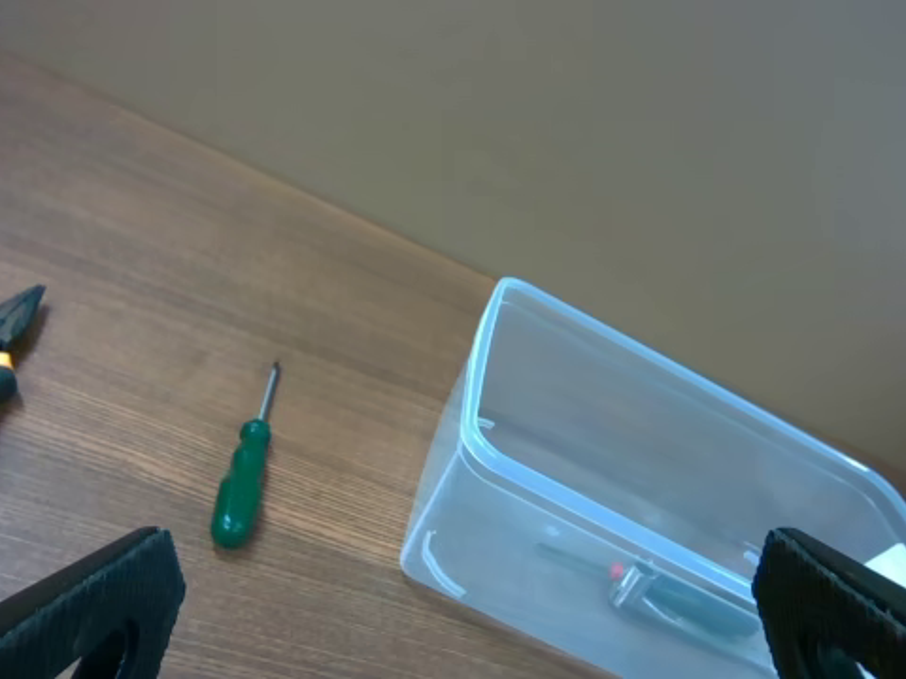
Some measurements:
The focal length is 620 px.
Prompt: In this view, is the container near (612, 483) located to the left of the fingertips? Answer yes or no.
Response: no

Prompt: Which way must the container near (612, 483) move to reach the screwdriver near (238, 498), left or right?
Response: left

Prompt: Looking at the container near (612, 483), would the screwdriver near (238, 498) have to come closer to the camera or go farther from it to end up there?
Response: farther

